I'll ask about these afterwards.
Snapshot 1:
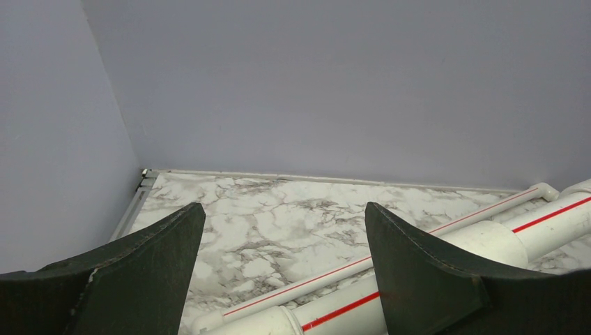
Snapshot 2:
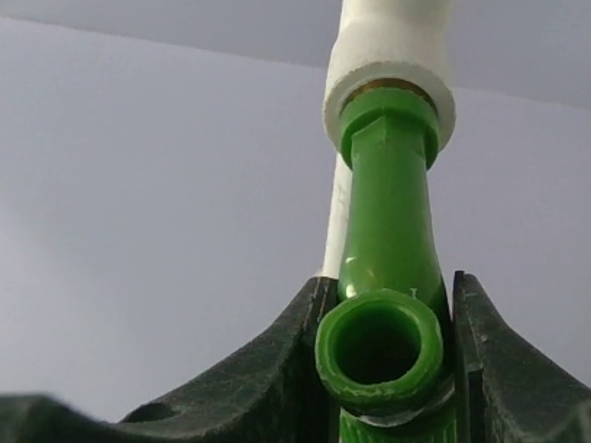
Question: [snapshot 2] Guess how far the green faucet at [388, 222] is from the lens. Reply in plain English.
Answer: Around 13.7 cm.

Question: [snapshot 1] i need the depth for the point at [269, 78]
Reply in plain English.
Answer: About 60.4 cm.

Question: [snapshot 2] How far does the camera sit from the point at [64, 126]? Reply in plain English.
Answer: The point at [64, 126] sits about 88.2 cm away.

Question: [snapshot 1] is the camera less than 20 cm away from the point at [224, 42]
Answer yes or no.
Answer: No

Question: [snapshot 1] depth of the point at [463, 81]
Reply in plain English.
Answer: The point at [463, 81] sits about 60.3 cm away.

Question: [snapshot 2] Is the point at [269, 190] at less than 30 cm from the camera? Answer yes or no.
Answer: No

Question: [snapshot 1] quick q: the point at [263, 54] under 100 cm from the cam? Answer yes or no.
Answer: Yes

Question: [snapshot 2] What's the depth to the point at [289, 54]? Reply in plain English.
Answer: I'd estimate 89.4 cm.

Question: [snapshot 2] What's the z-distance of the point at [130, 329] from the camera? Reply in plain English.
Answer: About 76.8 cm from the camera.

